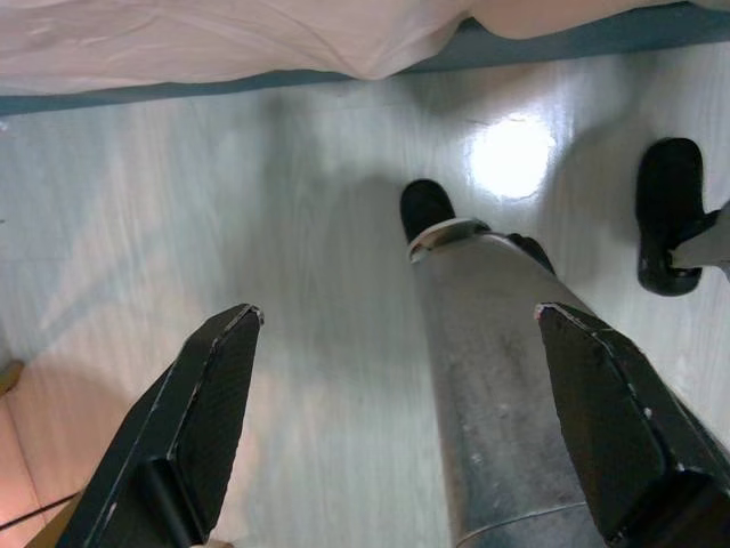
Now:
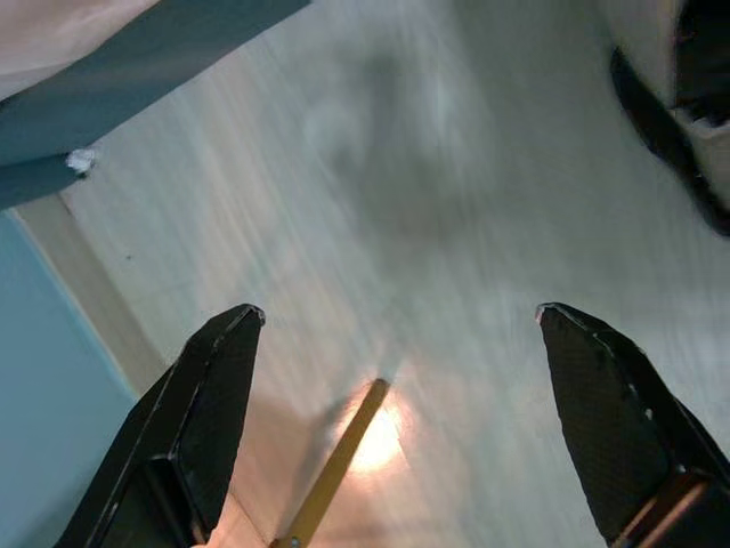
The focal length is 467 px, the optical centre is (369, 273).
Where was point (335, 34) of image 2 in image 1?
[244, 118]
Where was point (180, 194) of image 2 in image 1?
[79, 184]
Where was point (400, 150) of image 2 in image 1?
[268, 208]
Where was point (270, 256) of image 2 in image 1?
[145, 255]
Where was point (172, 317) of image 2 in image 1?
[29, 284]
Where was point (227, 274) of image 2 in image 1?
[100, 259]
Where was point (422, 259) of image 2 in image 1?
[264, 288]
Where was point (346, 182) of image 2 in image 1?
[223, 217]
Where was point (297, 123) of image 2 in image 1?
[198, 165]
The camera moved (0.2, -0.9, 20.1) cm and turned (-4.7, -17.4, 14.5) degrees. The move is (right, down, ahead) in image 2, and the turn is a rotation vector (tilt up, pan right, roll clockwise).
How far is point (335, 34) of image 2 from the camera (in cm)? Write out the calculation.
Same point in image 1: (244, 118)
Lens distortion: small
With the camera's turn undone = (244, 118) rotated by (4.7, 17.4, -14.5) degrees = (347, 101)
Parallax in y = 101 - 34 = 67 px
Pixels from centre = 101 - 273 = -172 px
Depth = (focal length * move down - pixels from centre * move ahead) / parallax = (467 * (-0.9) - (-172) * 20.1) / 67 = (-420.3 - (-3457.2)) / 67 = 3036.9 / 67 = 45.3 cm
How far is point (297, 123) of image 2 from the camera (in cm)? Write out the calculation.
Same point in image 1: (198, 165)
Lens distortion: small
With the camera's turn undone = (198, 165) rotated by (4.7, 17.4, -14.5) degrees = (319, 160)
Parallax in y = 160 - 123 = 37 px
Pixels from centre = 160 - 273 = -113 px
Depth = (focal length * move down - pixels from centre * move ahead) / parallax = (467 * (-0.9) - (-113) * 20.1) / 37 = (-420.3 - (-2271.3)) / 37 = 1851 / 37 = 50.0 cm
